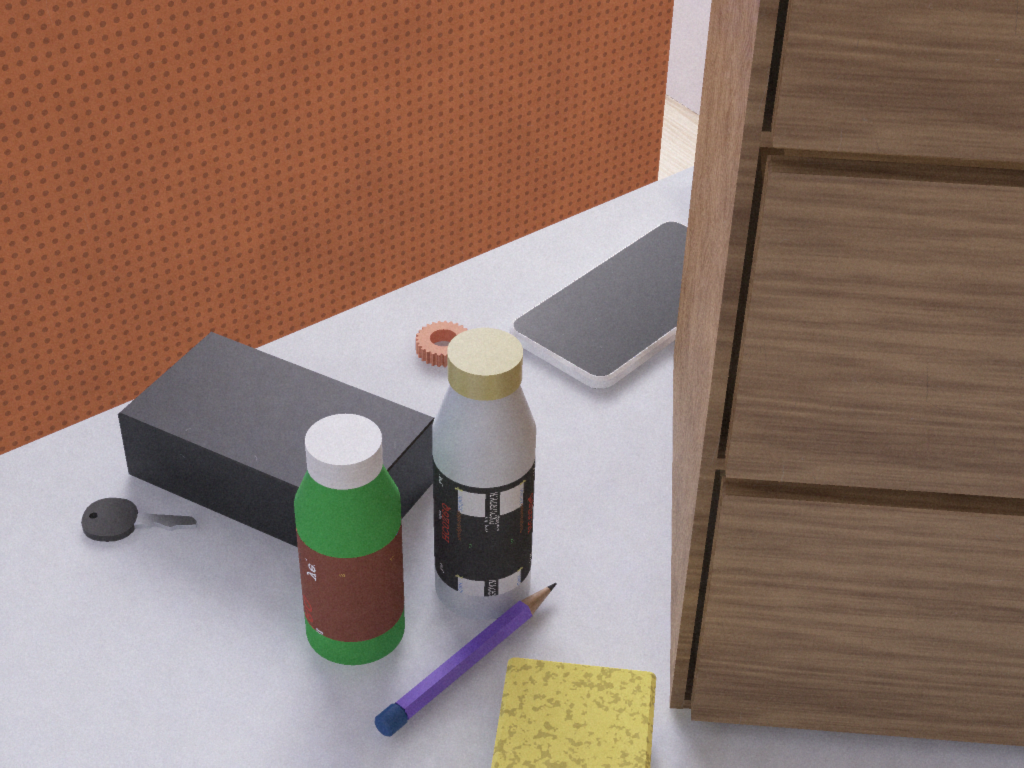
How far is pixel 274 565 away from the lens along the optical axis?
2.407ft

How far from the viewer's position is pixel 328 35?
123.0 cm

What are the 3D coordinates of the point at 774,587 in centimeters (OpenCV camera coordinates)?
(9.8, 7.6, 60.8)

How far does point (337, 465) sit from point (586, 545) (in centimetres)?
16.5

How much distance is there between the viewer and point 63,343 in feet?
4.043

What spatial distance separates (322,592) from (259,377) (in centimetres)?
14.6

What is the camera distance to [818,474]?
57.0cm

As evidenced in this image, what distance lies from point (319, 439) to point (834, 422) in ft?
0.664

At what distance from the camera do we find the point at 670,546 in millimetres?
747

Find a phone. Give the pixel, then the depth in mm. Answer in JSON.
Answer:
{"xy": [611, 311], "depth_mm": 869}

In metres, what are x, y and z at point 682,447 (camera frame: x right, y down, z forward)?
(0.075, 0.028, 0.711)

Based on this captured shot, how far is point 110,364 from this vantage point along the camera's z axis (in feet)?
4.171

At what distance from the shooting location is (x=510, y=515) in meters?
0.674

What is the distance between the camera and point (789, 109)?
47.8 cm

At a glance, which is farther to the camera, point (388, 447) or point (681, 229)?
point (681, 229)

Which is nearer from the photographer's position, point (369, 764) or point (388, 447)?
point (369, 764)

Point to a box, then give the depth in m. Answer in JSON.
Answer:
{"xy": [255, 433], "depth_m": 0.742}

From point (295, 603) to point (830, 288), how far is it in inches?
12.09
